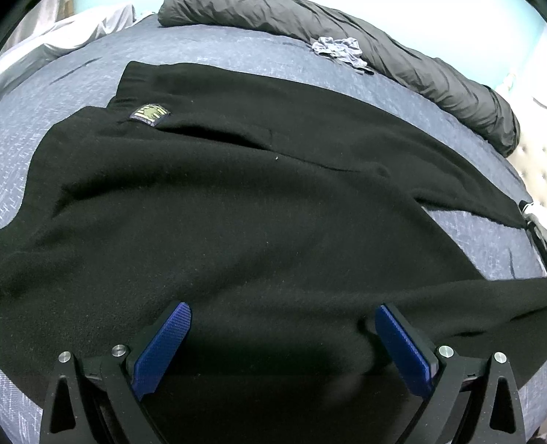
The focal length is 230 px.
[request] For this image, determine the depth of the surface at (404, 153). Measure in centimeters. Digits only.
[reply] 24.7
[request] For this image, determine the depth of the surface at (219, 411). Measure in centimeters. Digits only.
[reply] 7.7
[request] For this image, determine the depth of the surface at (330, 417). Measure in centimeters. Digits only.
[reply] 8.1
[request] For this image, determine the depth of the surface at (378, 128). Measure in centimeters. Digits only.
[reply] 26.2
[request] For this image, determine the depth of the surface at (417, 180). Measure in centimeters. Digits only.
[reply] 21.3
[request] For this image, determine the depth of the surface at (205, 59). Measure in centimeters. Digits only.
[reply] 33.0
